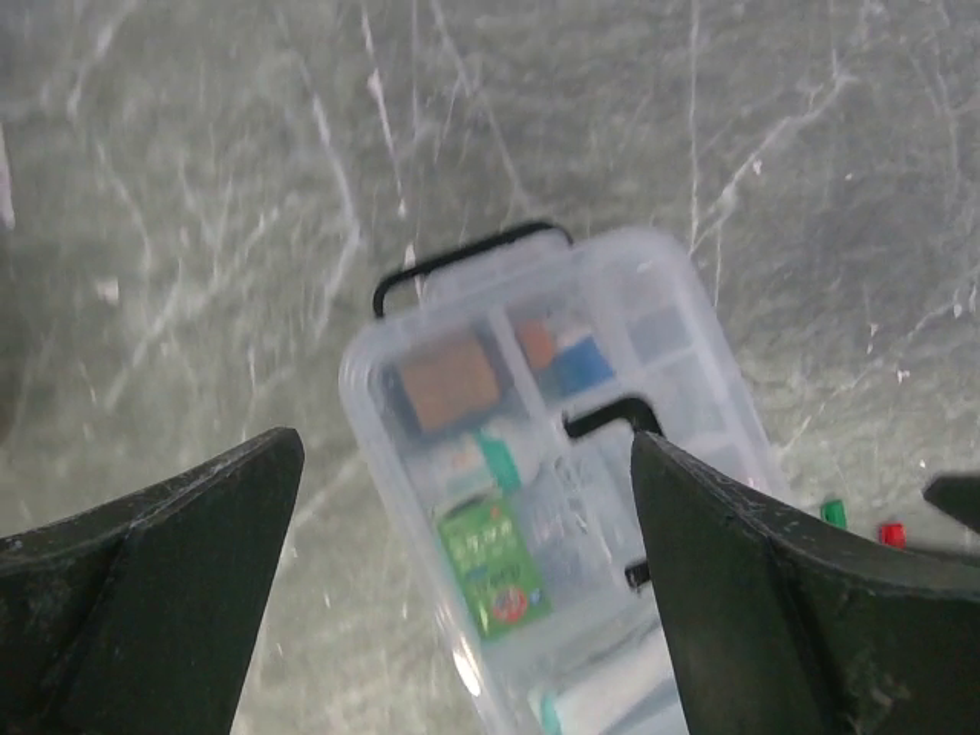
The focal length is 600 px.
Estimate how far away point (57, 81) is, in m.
0.353
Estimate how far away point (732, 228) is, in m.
0.425
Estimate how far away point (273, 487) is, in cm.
12.9
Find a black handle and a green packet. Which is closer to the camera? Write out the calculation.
Black handle: at (450, 259), depth ≈ 38.8 cm
Green packet: at (498, 578), depth ≈ 25.3 cm
Comparison: 25.3 < 38.8
Closer to the camera: green packet
